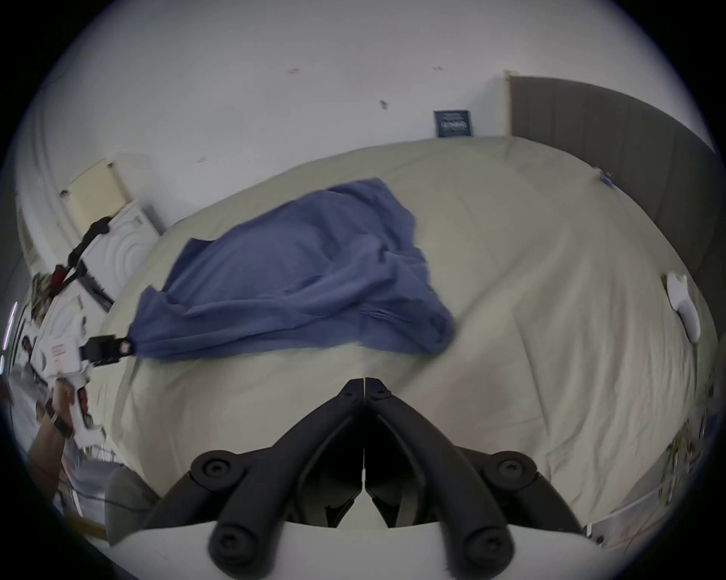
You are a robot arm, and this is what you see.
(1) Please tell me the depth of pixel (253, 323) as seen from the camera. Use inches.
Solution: 9.6
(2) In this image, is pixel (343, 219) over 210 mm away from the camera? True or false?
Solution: True
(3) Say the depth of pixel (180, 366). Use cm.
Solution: 23.5
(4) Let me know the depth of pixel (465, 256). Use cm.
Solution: 24.7
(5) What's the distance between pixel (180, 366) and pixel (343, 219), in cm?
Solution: 34.3
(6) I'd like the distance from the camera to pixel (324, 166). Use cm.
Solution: 70.0
